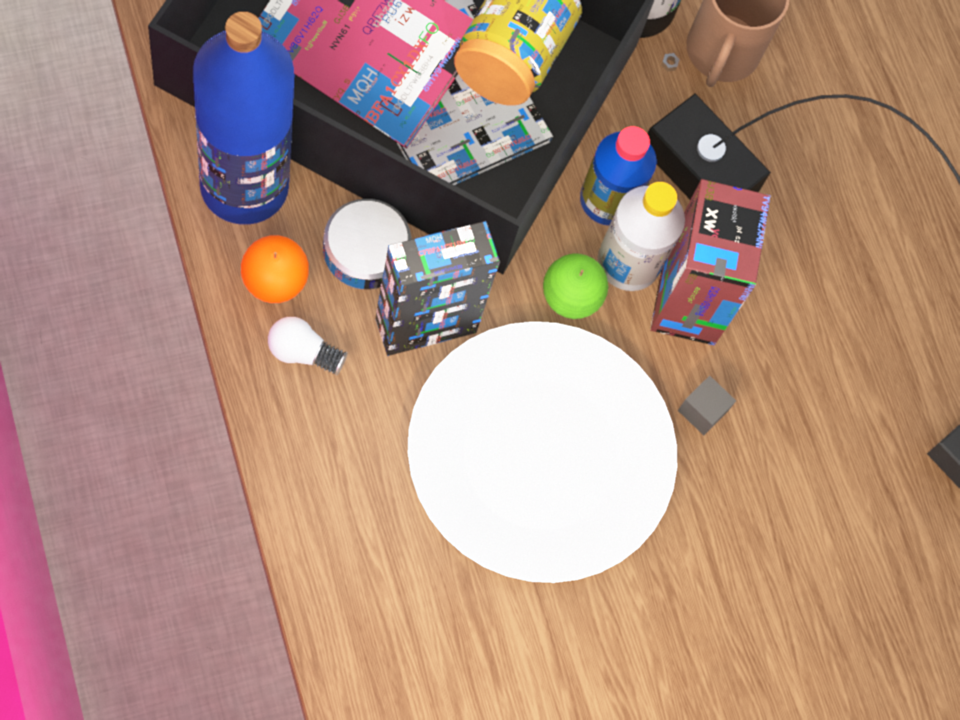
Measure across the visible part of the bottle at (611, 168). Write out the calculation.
Actual size ≈ 4.9 cm
Edges: (595, 153), (632, 188)
Size in the image = √((632 − 595)² + (188 − 153)²) = 51 px
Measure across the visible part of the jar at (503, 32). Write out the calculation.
Actual size ≈ 8.5 cm
Edges: (475, 16), (553, 62)
Size in the image = √((553 − 475)² + (62 − 16)²) = 91 px
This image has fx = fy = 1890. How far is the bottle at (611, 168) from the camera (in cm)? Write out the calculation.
Depth = focal length × actual size ÷ size in the image = 1890 × 4.9 ÷ 51 = 181.6 cm
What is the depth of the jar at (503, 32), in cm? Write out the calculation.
Depth = focal length × actual size ÷ size in the image = 1890 × 8.5 ÷ 91 = 176.5 cm
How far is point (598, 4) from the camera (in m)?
1.931
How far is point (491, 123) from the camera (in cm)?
190.5
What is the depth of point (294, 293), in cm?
180.1
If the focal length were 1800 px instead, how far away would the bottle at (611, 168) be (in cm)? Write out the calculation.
Depth = focal length × actual size ÷ size in the image = 1800 × 4.9 ÷ 51 = 172.9 cm
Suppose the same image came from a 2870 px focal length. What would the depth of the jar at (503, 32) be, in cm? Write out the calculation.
Depth = focal length × actual size ÷ size in the image = 2870 × 8.5 ÷ 91 = 268.1 cm
